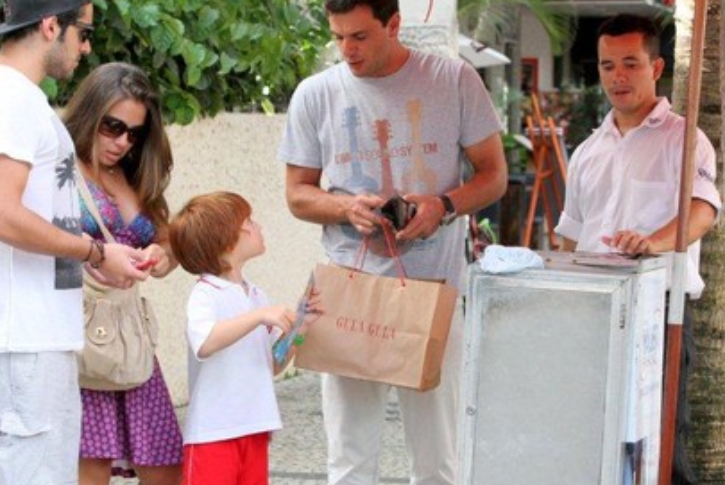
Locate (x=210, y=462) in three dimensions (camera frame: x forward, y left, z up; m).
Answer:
(9.13, 0.42, -0.61)

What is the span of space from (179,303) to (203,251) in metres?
8.69

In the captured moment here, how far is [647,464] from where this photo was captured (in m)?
9.14

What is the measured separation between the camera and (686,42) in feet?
40.6

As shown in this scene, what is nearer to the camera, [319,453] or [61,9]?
[61,9]

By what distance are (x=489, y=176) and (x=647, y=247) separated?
94cm

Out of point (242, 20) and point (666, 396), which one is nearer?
point (666, 396)

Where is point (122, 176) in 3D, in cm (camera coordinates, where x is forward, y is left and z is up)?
(965, 70, 19)

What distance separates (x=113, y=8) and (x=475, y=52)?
1578cm

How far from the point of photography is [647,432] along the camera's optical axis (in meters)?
9.17

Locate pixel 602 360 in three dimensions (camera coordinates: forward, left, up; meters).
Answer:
(8.91, -0.65, -0.32)

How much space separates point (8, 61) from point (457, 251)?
203 centimetres

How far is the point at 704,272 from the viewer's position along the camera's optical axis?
12138mm

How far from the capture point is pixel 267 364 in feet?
30.8

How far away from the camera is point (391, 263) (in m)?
9.96

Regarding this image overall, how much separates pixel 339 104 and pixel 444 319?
1.08 metres

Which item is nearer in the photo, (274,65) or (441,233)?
(441,233)

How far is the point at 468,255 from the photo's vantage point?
10.4 metres

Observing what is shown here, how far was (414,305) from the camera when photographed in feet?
30.5

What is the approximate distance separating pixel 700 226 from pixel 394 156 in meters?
1.00

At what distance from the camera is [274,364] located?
940cm
